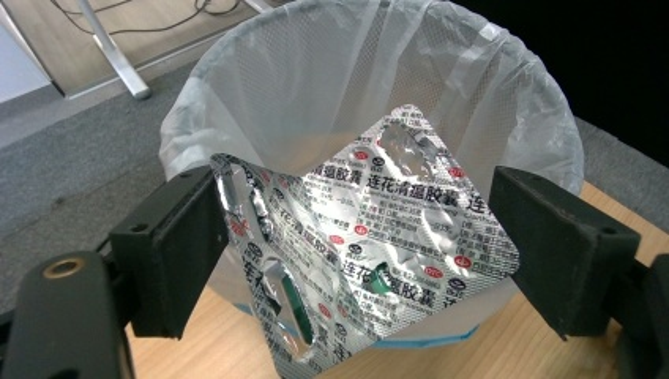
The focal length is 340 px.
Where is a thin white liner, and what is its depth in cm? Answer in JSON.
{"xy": [332, 87], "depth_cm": 31.1}
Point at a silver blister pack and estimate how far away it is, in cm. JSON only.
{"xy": [371, 243], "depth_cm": 8.9}
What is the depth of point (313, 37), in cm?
26.9
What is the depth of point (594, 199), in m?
0.49
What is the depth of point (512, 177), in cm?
9.5
